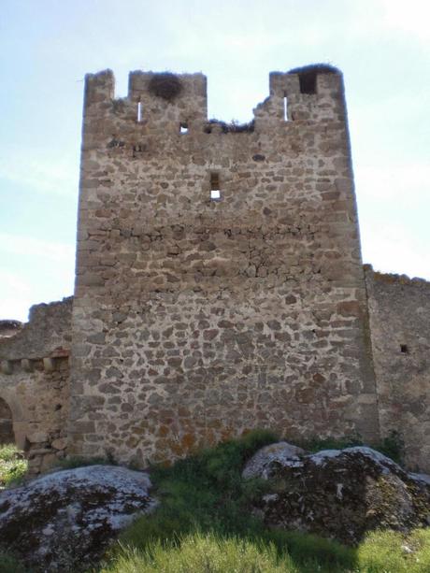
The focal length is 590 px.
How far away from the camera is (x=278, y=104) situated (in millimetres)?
10648

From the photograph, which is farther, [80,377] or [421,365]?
[421,365]

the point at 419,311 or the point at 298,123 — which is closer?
the point at 298,123

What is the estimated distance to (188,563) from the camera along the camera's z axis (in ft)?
17.2

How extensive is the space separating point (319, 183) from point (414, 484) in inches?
200

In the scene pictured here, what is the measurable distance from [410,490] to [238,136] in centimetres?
636

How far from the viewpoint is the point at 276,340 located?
9.34m

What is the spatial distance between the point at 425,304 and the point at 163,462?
684 cm

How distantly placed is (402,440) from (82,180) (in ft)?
25.2

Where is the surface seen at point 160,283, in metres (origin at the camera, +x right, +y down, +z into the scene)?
(-0.89, -0.05, 9.65)

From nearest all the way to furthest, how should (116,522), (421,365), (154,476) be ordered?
(116,522)
(154,476)
(421,365)

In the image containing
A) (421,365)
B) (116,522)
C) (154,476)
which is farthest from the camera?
(421,365)

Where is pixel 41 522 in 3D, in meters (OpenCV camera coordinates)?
(-1.94, 2.64, 6.59)

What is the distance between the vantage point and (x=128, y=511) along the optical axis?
6.81m

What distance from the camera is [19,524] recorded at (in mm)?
6645

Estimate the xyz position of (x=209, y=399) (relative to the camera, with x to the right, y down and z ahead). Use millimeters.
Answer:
(-79, 1748, 9117)

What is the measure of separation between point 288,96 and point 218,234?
2.98m

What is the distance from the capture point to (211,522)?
21.3 feet

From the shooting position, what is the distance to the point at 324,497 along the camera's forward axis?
7.04 m

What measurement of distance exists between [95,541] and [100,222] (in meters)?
5.34

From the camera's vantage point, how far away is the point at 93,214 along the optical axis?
32.8 ft

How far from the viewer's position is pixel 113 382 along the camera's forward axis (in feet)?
30.2

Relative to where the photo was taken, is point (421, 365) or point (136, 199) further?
point (421, 365)
